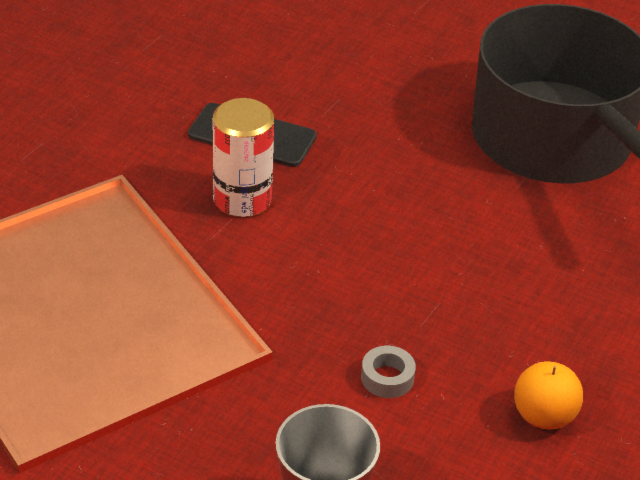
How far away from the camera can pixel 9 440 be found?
145.0 cm

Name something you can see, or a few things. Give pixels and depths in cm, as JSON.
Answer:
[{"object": "can", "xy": [243, 157], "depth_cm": 163.8}]

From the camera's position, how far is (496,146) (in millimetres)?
1775

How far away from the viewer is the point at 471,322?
159.6 cm

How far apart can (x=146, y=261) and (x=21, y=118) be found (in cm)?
29.5

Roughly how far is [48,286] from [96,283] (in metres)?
0.050

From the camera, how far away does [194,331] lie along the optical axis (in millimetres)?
1565

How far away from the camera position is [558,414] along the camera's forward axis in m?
1.456

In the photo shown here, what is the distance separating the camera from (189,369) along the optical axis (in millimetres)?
1526

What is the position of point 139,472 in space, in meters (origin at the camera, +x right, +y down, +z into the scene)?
(-0.169, 0.218, 1.433)

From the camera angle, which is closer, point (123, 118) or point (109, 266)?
point (109, 266)

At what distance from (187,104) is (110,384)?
0.459 metres

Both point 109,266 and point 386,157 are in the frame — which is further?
point 386,157

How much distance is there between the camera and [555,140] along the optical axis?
172.4 cm

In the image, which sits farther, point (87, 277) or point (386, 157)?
point (386, 157)

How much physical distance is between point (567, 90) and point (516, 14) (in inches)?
5.13

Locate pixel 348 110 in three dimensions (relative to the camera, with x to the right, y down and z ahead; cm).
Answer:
(3.5, -15.7, 185.1)

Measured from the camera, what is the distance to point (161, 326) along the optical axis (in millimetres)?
1568
